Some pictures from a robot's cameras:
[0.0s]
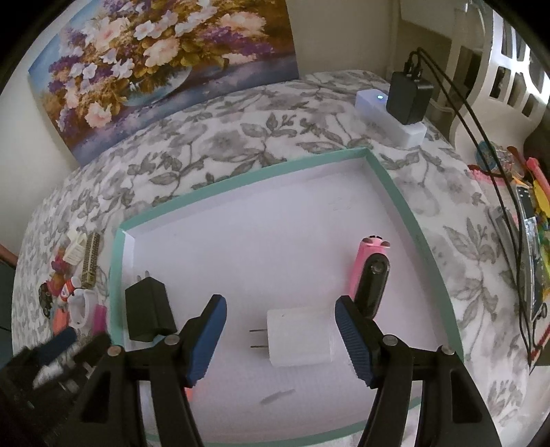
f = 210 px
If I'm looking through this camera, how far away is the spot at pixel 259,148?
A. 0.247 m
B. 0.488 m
A. 0.247 m
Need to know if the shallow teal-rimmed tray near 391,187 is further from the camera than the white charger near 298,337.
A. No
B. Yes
B. Yes
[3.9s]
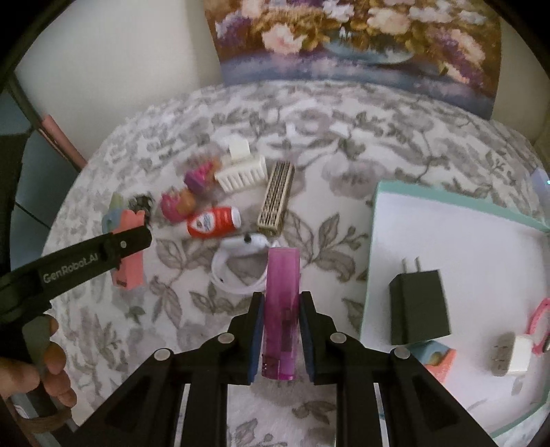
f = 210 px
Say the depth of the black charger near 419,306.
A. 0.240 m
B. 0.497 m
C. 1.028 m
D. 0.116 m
D. 0.116 m
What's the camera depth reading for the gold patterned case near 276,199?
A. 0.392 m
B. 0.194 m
B. 0.194 m
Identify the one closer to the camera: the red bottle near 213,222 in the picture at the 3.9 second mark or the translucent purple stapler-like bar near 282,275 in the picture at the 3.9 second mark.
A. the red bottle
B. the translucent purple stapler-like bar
B. the translucent purple stapler-like bar
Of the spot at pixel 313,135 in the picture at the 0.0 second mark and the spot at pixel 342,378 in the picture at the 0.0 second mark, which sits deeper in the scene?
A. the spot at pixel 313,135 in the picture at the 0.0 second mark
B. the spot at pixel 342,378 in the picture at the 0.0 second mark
A. the spot at pixel 313,135 in the picture at the 0.0 second mark
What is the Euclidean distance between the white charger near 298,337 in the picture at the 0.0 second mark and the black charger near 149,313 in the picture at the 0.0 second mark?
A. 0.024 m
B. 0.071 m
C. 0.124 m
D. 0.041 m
C. 0.124 m
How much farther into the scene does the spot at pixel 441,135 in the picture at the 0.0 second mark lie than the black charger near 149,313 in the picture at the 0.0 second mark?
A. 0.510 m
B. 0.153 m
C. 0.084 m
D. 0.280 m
C. 0.084 m
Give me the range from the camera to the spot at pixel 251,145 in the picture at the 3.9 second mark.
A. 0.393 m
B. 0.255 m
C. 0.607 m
B. 0.255 m
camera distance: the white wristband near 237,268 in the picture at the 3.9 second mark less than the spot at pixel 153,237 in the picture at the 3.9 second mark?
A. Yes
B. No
A. Yes
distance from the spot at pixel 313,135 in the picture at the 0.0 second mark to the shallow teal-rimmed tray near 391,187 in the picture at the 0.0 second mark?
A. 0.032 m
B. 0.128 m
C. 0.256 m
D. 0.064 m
B. 0.128 m
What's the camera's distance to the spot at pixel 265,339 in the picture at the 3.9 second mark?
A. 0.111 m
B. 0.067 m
A. 0.111 m
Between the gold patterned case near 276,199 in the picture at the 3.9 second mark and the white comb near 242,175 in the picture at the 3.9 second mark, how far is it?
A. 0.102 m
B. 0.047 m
B. 0.047 m
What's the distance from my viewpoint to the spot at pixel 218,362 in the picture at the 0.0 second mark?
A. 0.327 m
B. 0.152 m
B. 0.152 m
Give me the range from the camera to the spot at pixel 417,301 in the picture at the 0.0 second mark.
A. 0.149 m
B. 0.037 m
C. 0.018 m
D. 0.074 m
A. 0.149 m
